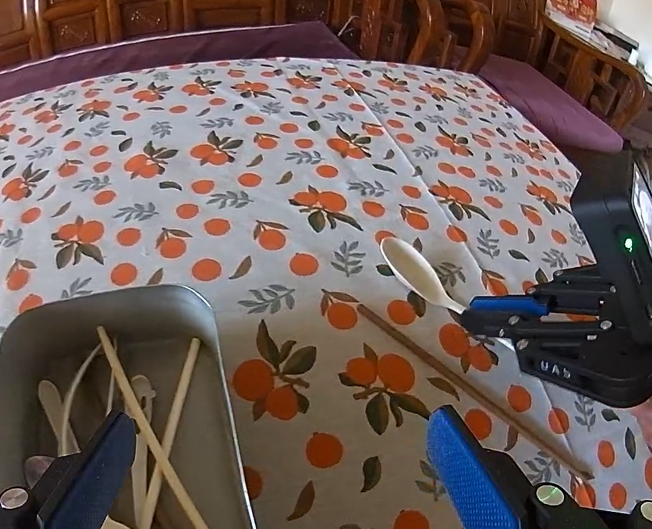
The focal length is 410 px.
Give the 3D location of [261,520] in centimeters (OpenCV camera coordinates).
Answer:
(-3.0, 13.1, 17.7)

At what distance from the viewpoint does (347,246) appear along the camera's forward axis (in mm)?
315

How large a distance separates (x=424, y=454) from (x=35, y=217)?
1.185 ft

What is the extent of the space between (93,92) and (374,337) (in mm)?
496

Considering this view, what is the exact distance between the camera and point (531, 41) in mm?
1256

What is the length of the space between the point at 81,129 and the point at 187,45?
64.7 centimetres

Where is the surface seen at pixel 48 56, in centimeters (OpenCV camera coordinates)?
(-79.1, -64.9, 88.5)

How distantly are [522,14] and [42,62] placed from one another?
5.255 feet

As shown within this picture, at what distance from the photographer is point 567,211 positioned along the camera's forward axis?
0.42 meters

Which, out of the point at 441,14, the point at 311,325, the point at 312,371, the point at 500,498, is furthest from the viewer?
the point at 441,14

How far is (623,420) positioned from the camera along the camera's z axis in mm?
245

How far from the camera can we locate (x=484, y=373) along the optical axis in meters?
0.26

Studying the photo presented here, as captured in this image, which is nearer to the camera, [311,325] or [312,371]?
[312,371]

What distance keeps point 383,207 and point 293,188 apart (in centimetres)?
8.1

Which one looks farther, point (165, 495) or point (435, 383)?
point (435, 383)

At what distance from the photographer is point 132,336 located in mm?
222

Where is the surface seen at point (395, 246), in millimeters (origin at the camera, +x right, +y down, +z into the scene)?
(51, -13, 297)

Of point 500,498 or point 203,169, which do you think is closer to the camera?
point 500,498

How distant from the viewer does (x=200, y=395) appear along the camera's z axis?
21.7cm

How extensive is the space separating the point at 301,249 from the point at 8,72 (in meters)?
1.13

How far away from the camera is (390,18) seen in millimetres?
799

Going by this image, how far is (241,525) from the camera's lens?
0.567 ft

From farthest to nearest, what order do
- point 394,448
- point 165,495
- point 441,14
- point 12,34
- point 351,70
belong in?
point 12,34
point 441,14
point 351,70
point 394,448
point 165,495
